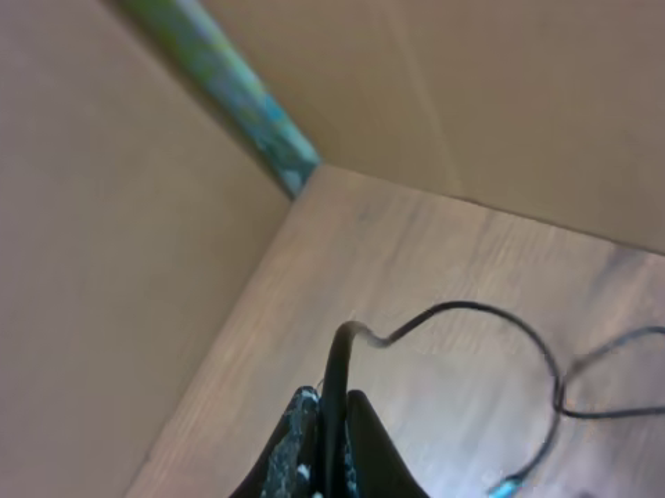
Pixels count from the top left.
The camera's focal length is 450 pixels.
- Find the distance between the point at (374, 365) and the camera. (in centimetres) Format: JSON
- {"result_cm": 47.6}
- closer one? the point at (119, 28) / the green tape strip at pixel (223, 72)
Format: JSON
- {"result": "point at (119, 28)"}
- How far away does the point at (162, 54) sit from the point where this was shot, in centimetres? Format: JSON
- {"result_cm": 41.9}
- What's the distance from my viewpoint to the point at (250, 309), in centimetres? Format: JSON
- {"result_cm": 57.7}
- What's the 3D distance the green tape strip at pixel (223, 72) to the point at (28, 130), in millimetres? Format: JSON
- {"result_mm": 195}
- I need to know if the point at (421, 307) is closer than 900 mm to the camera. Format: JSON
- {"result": true}
